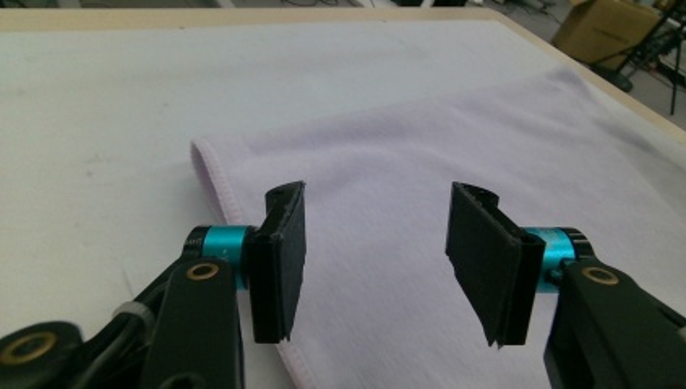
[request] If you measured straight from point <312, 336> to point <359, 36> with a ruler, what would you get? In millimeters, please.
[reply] Roughly 281 mm
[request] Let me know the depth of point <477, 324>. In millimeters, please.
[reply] Roughly 161 mm
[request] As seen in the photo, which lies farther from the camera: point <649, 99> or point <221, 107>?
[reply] Point <649, 99>
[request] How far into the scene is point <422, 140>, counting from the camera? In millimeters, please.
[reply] Roughly 244 mm
